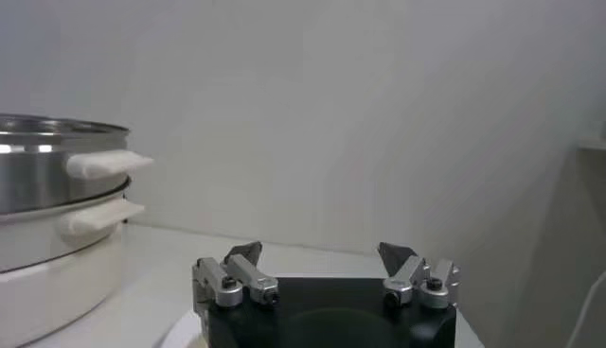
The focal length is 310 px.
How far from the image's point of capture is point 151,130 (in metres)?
0.64

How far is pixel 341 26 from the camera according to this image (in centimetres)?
56.6

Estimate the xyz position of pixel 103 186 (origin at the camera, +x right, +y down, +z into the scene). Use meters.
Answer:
(-0.233, 0.013, 0.353)

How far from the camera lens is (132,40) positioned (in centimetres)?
61.9

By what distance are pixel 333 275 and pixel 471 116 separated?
1.250 ft

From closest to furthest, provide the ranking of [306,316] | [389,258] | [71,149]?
[306,316] → [389,258] → [71,149]

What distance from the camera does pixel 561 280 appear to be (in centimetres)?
59.6

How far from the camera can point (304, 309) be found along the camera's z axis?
0.469 ft

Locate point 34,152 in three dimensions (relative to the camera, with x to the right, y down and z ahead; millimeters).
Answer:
(-248, -21, 280)

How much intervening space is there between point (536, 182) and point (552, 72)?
0.20m

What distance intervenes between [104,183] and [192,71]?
1.110 ft

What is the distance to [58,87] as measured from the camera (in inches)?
25.58

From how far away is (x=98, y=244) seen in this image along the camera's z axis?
36.6 cm

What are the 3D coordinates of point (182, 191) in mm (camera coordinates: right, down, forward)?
(-261, 34, 649)

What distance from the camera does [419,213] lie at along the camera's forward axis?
0.60m

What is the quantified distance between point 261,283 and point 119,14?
0.69 meters

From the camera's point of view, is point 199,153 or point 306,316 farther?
point 199,153

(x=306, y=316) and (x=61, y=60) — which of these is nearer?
(x=306, y=316)

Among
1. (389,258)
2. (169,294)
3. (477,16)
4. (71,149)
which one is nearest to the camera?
(389,258)

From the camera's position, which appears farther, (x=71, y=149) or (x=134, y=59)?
(x=134, y=59)

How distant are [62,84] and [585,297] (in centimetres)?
114.2

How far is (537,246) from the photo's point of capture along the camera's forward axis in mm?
590

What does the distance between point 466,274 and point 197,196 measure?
1.870ft
